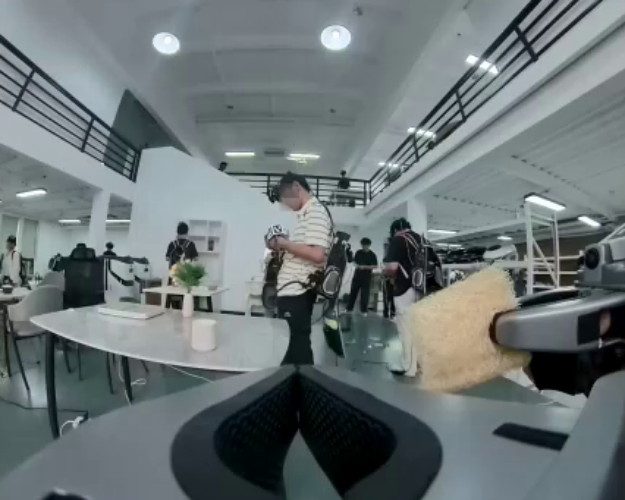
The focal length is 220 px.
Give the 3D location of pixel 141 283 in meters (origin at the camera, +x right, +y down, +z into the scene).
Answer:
(-3.096, 0.599, 3.334)

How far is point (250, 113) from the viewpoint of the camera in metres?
5.556

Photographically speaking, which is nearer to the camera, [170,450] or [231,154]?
[170,450]

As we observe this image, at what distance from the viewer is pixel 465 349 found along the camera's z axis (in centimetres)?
13.4

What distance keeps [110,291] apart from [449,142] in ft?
18.148

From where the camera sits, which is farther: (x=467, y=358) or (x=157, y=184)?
(x=157, y=184)

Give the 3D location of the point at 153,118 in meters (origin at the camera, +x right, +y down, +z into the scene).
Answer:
(-3.963, -3.427, 4.356)

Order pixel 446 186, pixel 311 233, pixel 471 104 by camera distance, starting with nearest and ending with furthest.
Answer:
pixel 311 233 → pixel 471 104 → pixel 446 186

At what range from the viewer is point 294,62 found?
390.8 cm

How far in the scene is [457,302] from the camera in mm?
151

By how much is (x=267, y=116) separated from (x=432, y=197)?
4.824m

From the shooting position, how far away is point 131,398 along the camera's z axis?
111.8 centimetres

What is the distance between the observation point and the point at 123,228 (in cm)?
425.0

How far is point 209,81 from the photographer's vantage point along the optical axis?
14.233ft

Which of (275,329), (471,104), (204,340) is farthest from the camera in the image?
(471,104)

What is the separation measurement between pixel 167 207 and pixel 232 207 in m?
1.357

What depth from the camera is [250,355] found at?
652 mm

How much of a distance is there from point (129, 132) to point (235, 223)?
330.2 centimetres

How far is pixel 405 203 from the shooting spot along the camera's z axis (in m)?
4.174

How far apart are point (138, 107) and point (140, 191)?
2.128 m

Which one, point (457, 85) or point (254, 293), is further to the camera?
point (254, 293)

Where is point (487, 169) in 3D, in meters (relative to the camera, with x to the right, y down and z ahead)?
(2.372, -1.096, 2.513)

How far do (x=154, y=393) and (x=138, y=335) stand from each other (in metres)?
1.155
